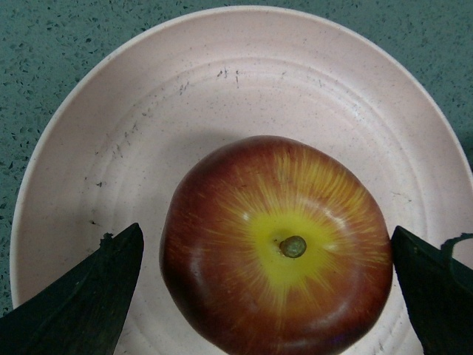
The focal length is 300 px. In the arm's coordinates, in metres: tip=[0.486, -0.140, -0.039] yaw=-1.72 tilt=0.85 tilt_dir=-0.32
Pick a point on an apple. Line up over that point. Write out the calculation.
Apple: pixel (276, 262)
Spot straight below the gripper: (266, 235)
Gap right in the image ≈ -0.002 m
Gap up in the image ≈ -0.010 m
Image right, in the arm's axes = (cos(yaw), sin(yaw)) = (cos(-1.72), sin(-1.72)) = (-0.149, -0.989)
Image up, in the arm's axes = (-sin(yaw), cos(yaw)) = (0.989, -0.149)
Move = gap right × image right + gap up × image up = -0.002 × (-0.149, -0.989) + (-0.010) × (0.989, -0.149) = (-0.010, 0.003) m
Goal = tip + move = (0.486, -0.140) + (-0.010, 0.003) = (0.476, -0.137) m
Distance to move = √((-0.010)² + 0.003²) = 0.010 m
Lined up before the move (within 0.02 m)? 0.010 < 0.02, so yes
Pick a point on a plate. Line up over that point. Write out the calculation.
Plate: pixel (212, 78)
Spot straight below the gripper: (266, 235)
Gap right in the image ≈ -0.018 m
Gap up in the image ≈ 0.084 m
Image right, in the arm's axes = (cos(yaw), sin(yaw)) = (cos(-1.72), sin(-1.72)) = (-0.149, -0.989)
Image up, in the arm's axes = (-sin(yaw), cos(yaw)) = (0.989, -0.149)
Move = gap right × image right + gap up × image up = -0.018 × (-0.149, -0.989) + 0.084 × (0.989, -0.149) = (0.086, 0.005) m
Goal = tip + move = (0.486, -0.140) + (0.086, 0.005) = (0.572, -0.135) m
Distance to move = √(0.086² + 0.005²) = 0.086 m
Lined up before the move (within 0.02 m)? 0.086 ≥ 0.02, so no
